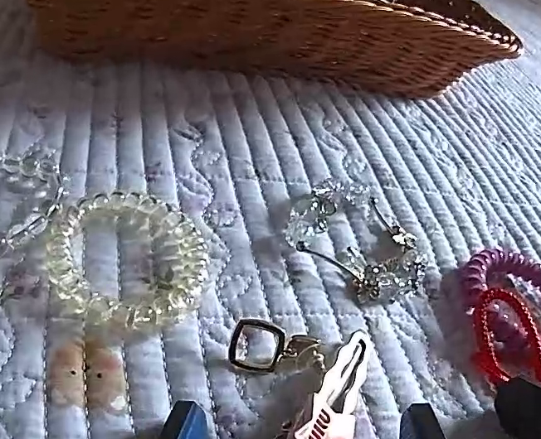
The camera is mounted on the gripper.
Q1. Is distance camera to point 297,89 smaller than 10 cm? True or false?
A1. false

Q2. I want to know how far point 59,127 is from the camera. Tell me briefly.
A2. It's about 19.5 cm away.

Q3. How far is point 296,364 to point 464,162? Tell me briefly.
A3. Roughly 17.2 cm in a straight line.

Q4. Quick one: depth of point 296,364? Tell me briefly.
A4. Depth: 14.2 cm.

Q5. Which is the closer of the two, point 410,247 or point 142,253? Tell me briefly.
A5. Point 142,253 is the nearer one.

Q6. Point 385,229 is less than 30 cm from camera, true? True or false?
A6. true

